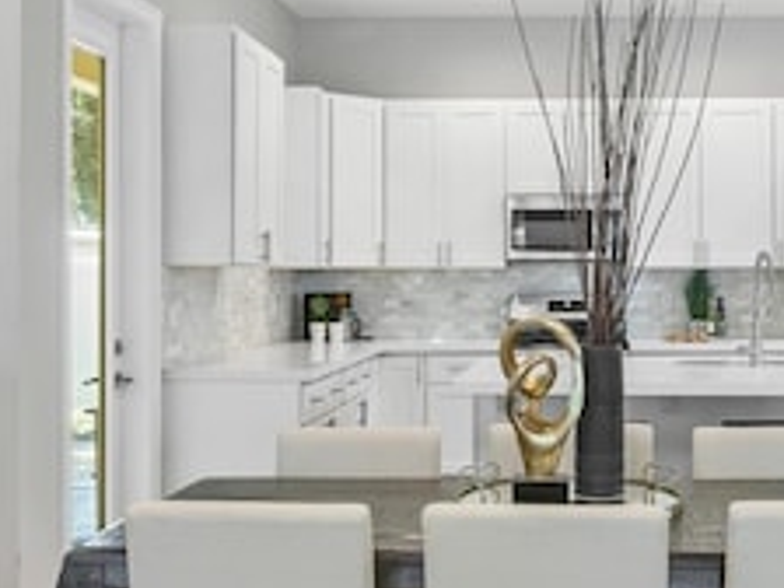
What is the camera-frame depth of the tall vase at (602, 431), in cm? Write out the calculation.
Opposite edges: (599, 340), (598, 502)
Actual size across the view ≈ 34.8 cm
Apparent size = √((599 - 598)² + (502 - 340)²) = 162 px
Focal length ≈ 1270 px
Distance = focal length · actual size / apparent size = 1270 · 34.8 / 162 = 272.8 cm
